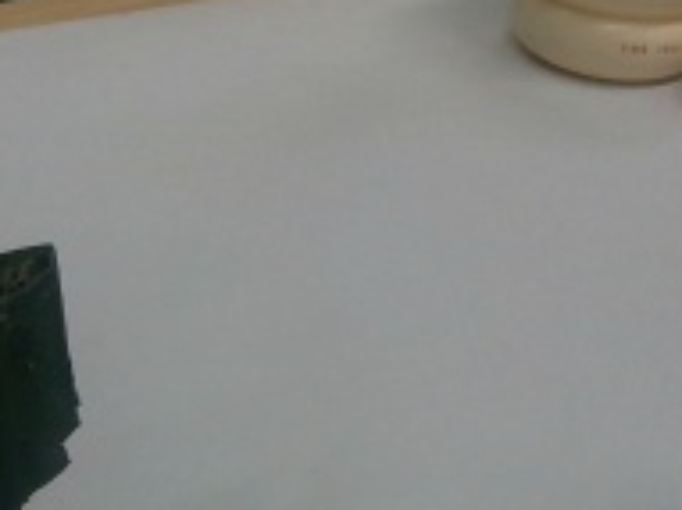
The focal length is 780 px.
### distance pixel (558,379) and pixel (323,386)
(in meters)
roughly 0.068 m

### Tell me how far into the scene pixel (176,183) sits, measured from the camera. (in meters)
roughly 0.298 m

### hey which is further back, pixel (655,12) or pixel (323,386)
pixel (655,12)

### From where this photo was taken, how far away is pixel (294,105) in meters?
roughly 0.348 m

### Taking depth into account, what's the distance between pixel (294,404) and pixel (612,490) in meters?
roughly 0.086 m

### How far away from the viewer does pixel (558,379) sit in meters?
roughly 0.222 m

### What's the z-distance of pixel (612,490) from the camera in meters?
roughly 0.194 m

